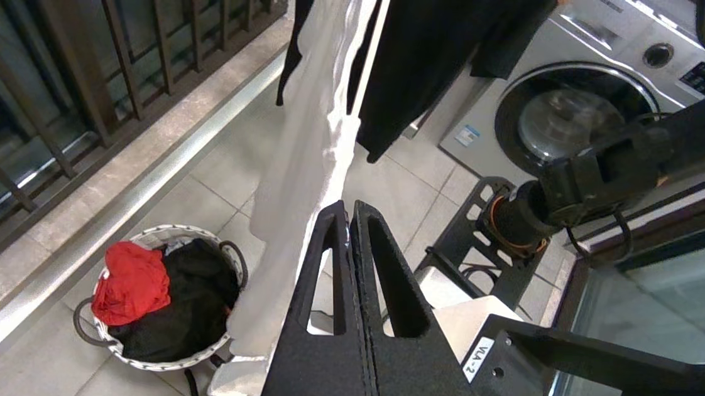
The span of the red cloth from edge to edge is 0.177 meters.
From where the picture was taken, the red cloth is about 0.980 meters away.
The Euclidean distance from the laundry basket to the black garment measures 0.194 meters.
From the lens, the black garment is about 1.040 meters away.
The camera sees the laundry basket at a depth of 0.968 meters.
